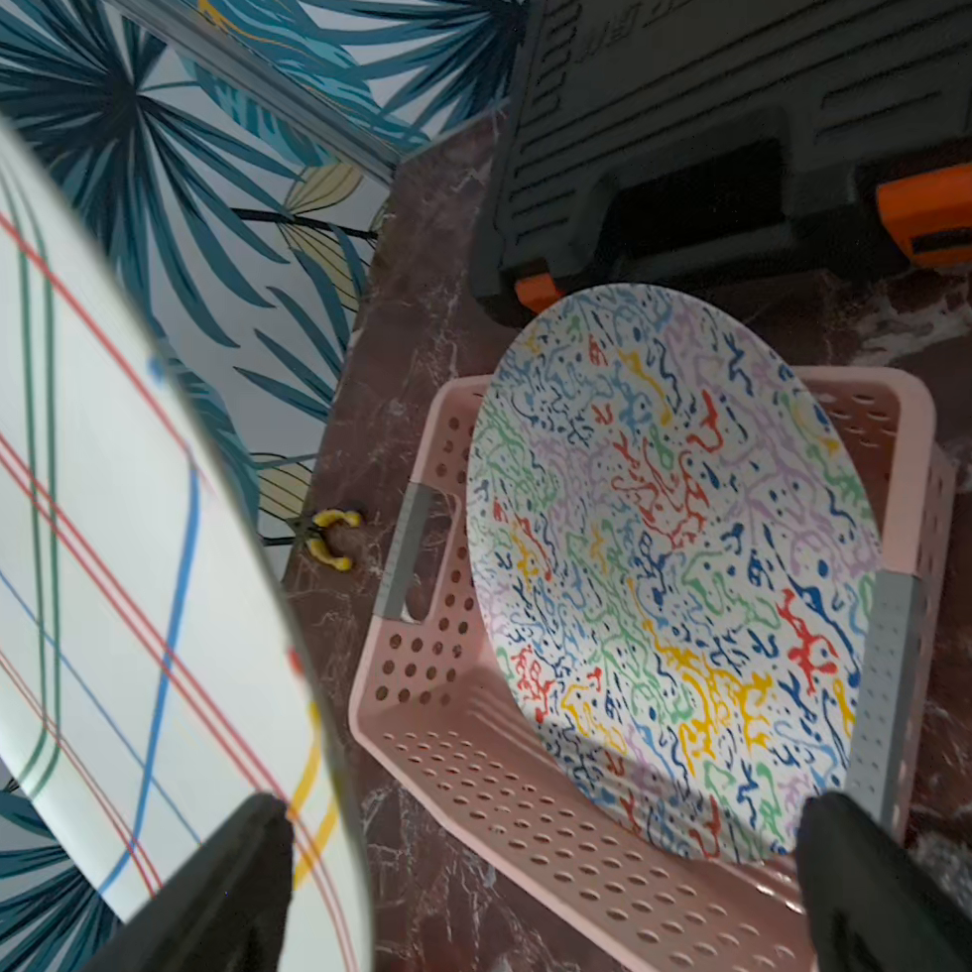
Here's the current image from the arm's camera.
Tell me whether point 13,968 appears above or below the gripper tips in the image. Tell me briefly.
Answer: Point 13,968 appears below the gripper tips in the image.
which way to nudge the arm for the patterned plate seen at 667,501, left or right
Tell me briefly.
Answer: Should be right.
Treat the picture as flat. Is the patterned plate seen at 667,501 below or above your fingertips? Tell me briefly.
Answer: In the picture, the patterned plate seen at 667,501 is above the fingertips.
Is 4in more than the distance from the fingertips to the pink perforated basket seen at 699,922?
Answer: No.
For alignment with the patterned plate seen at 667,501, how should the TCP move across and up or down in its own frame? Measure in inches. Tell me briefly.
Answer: Move 2.2in right and 2.8in down.
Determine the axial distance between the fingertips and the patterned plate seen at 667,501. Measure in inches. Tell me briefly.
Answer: Approximately 8.0in.
